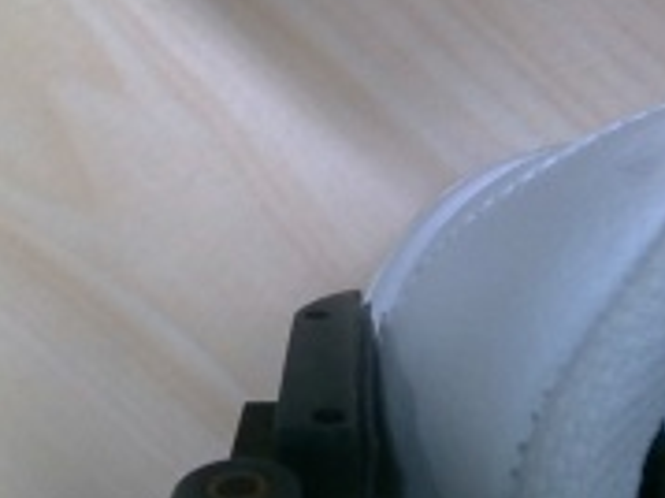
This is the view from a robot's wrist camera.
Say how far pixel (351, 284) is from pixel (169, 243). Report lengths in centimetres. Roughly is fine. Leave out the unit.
4
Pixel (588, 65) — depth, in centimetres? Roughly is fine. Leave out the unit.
16
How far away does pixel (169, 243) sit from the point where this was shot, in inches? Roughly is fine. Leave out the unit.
6
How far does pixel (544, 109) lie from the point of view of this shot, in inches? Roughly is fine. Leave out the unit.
6
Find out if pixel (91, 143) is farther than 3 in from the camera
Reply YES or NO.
YES
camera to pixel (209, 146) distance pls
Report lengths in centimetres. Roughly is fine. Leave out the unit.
16
